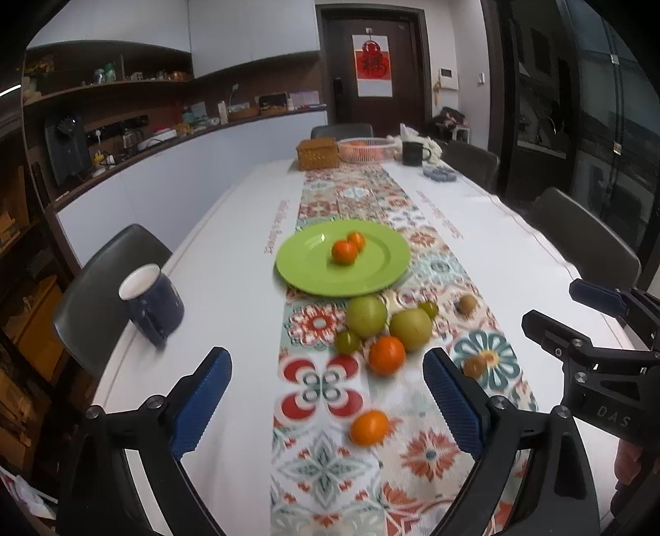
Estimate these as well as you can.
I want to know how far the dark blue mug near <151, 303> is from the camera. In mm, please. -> 284
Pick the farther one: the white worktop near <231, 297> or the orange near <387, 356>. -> white worktop
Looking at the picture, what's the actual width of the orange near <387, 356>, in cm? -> 4.2
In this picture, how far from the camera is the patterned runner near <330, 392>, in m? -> 0.247
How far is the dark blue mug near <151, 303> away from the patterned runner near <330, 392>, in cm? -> 26.0
